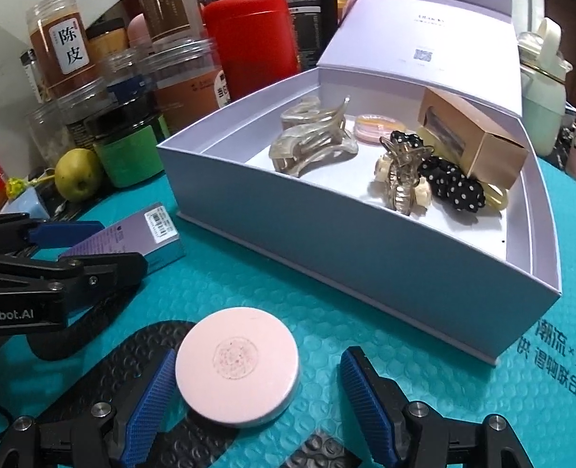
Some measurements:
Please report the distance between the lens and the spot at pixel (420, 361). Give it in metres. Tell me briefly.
Depth: 0.116 m.
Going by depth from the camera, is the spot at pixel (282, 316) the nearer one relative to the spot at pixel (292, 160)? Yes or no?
yes
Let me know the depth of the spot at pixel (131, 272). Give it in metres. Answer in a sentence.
It's 0.146 m away.
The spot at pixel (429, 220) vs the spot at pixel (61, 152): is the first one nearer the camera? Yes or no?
yes
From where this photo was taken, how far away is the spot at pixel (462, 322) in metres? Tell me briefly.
Looks like 0.110 m.
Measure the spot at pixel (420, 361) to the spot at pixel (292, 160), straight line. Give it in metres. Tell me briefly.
Close to 0.154 m.
